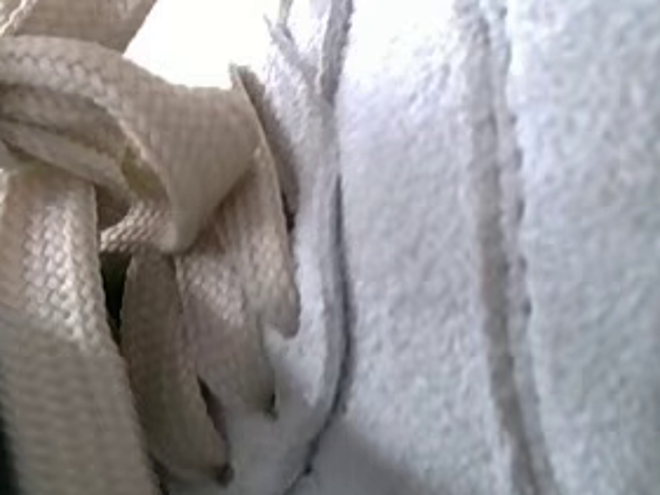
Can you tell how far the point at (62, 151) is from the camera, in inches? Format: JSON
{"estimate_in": 2.9}
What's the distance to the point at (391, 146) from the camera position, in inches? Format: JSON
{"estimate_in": 2.7}
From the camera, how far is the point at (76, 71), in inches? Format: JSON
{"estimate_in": 2.7}
